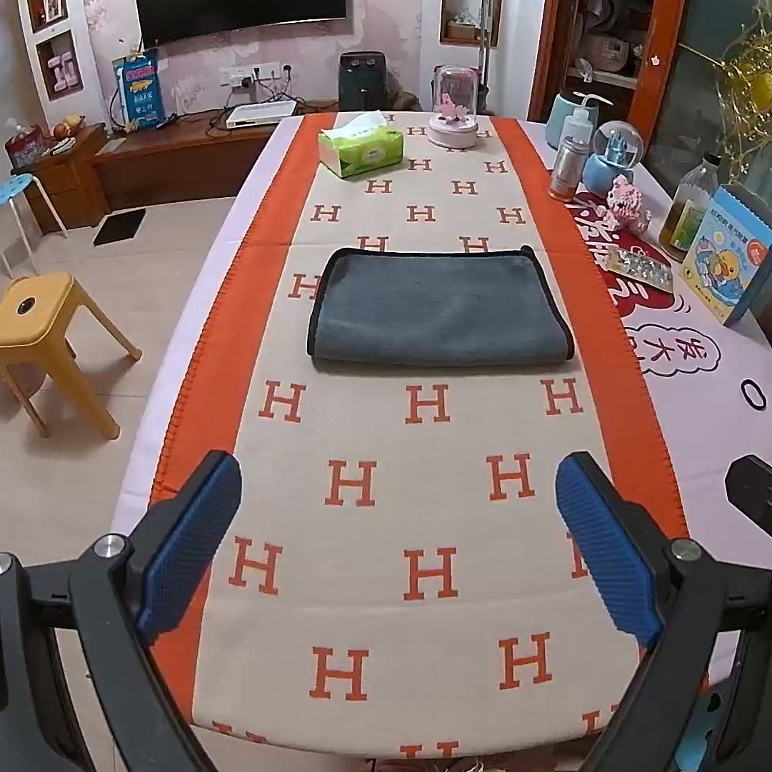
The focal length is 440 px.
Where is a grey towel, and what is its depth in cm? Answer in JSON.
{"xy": [386, 308], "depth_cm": 51.4}
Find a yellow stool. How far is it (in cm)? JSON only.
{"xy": [29, 323], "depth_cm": 91.1}
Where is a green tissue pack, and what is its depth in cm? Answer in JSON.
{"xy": [366, 143], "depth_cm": 72.4}
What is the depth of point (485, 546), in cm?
34.8
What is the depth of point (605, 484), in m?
0.094
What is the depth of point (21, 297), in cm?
98.4
